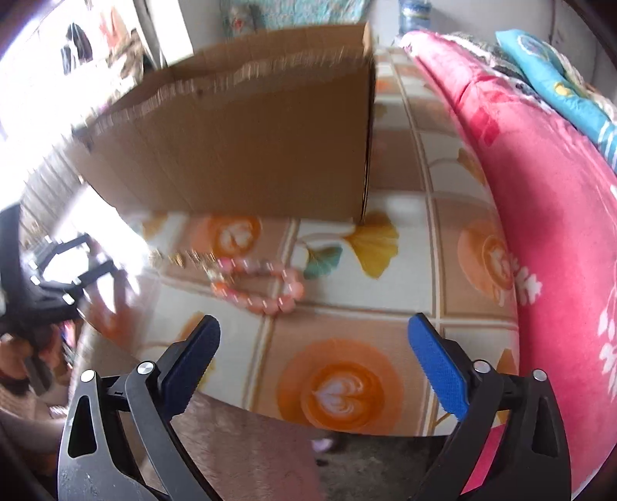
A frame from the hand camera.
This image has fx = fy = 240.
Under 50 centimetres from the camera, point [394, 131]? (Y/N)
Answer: Y
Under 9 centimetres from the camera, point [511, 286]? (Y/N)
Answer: N
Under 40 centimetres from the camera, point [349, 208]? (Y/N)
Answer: Y
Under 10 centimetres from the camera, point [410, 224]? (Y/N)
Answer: N
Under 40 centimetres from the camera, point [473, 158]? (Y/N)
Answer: Y
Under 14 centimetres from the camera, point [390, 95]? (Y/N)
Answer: N
